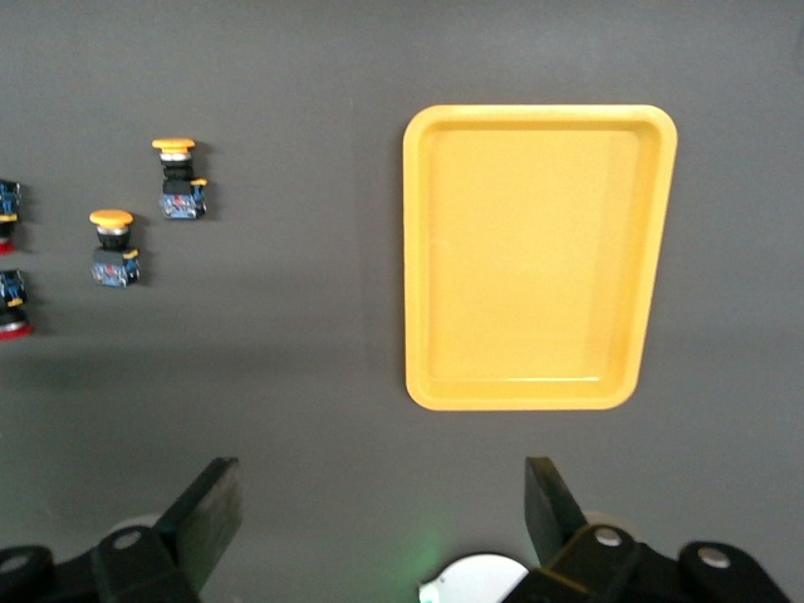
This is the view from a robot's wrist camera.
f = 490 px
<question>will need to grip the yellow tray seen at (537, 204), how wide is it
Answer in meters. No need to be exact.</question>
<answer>0.26 meters</answer>
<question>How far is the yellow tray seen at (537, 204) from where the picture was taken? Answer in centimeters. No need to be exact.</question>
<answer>52 centimeters</answer>
